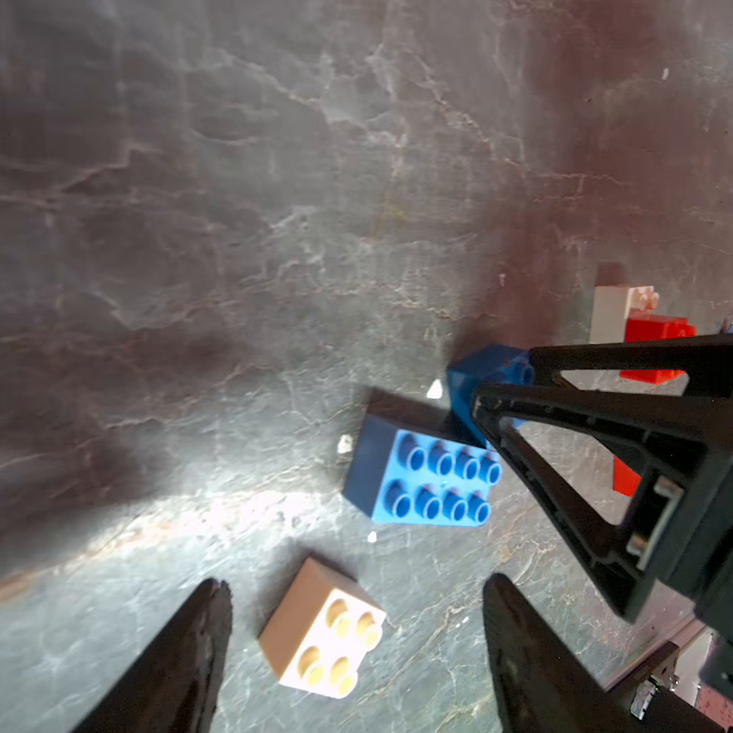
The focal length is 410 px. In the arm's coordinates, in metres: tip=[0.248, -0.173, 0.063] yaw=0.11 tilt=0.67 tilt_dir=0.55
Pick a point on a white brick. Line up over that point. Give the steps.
White brick: at (325, 628)
Going straight down, the gripper lands at: (261, 498)
Error right in the picture: about 0.013 m
Error up in the picture: about -0.041 m
Picture right, in the arm's axes = (cos(yaw), sin(yaw)) = (cos(0.11), sin(0.11)) = (0.994, 0.110)
Picture up, in the arm's axes = (-sin(yaw), cos(yaw)) = (-0.110, 0.994)
Move = error right * picture right + error up * picture up = 0.013 * (0.994, 0.110) + (-0.041) * (-0.110, 0.994) = (0.017, -0.039) m
New position = tip + move = (0.248, -0.173) + (0.017, -0.039) = (0.265, -0.212) m
Distance to move = sqrt(0.017^2 + (-0.039)^2) = 0.043 m
Lined up before moving (within 0.02 m)? 0.043 >= 0.02, so no
